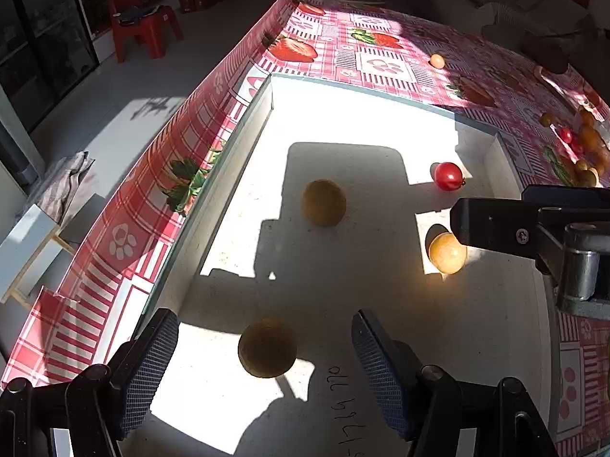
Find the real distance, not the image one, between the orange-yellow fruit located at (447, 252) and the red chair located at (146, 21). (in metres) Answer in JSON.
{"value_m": 2.003}
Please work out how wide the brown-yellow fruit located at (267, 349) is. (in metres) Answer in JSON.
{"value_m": 0.026}
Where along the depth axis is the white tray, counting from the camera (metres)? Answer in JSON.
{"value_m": 0.208}
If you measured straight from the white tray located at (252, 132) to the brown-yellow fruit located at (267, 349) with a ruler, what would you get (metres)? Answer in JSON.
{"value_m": 0.152}
